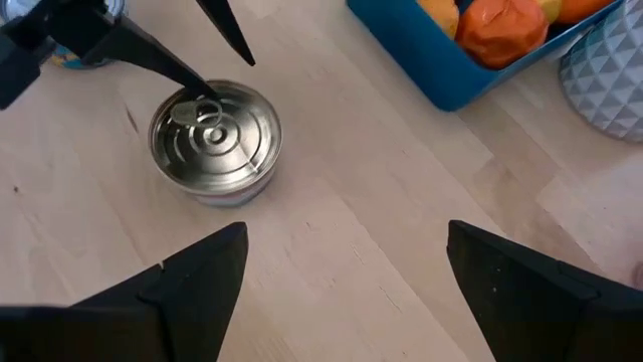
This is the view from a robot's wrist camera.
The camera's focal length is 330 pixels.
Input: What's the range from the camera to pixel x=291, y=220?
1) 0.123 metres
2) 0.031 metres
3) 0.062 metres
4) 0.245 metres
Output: 4
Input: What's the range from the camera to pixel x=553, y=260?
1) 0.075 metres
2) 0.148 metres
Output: 1
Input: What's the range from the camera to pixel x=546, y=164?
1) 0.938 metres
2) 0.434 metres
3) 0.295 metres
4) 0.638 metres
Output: 3
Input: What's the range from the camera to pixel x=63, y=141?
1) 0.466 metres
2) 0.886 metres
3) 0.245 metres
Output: 3
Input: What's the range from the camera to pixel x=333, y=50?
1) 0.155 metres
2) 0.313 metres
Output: 2
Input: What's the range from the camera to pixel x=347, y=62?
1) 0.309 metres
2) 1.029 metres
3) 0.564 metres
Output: 1
